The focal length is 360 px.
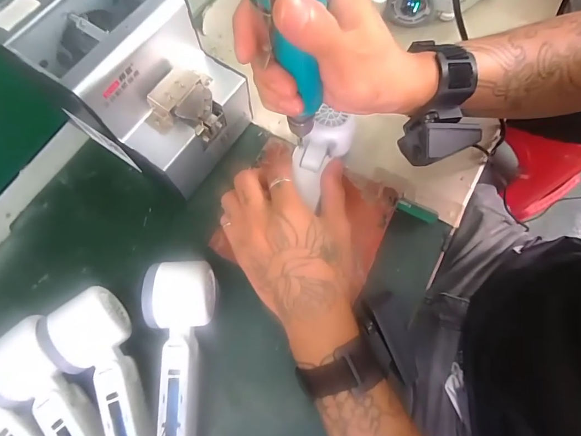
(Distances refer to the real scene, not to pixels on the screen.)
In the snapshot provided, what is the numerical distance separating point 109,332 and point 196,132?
192 mm

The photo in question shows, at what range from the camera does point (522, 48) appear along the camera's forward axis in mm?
286

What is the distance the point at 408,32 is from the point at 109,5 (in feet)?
1.166

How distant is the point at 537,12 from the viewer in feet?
1.502

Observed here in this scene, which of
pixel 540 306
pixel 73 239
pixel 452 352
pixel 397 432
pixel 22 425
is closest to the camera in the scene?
pixel 397 432

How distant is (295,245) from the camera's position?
27.4 cm

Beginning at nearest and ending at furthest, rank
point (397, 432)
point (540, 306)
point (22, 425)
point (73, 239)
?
point (397, 432) < point (22, 425) < point (73, 239) < point (540, 306)

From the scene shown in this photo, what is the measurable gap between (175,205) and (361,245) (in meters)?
0.205

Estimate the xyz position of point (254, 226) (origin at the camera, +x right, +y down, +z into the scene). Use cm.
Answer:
(-2.8, 0.6, 28.4)

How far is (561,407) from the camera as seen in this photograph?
0.360 meters

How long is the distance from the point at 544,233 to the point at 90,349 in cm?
125.7

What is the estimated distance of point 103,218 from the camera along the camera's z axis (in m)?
0.389

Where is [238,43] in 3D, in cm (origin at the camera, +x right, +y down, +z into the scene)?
(-3.1, -10.4, 20.9)

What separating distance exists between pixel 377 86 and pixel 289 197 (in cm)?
10.4

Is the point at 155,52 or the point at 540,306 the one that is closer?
the point at 155,52

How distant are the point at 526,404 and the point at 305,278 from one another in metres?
0.284

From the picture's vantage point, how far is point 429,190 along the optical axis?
39.4cm

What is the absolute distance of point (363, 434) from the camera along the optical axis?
10.29 inches

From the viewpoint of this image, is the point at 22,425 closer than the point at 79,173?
Yes

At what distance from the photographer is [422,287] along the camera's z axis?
361 mm

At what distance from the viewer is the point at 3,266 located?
0.359 meters

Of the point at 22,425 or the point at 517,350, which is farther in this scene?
the point at 517,350

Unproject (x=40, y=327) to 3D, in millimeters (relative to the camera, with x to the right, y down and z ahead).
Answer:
(-219, 95, 317)
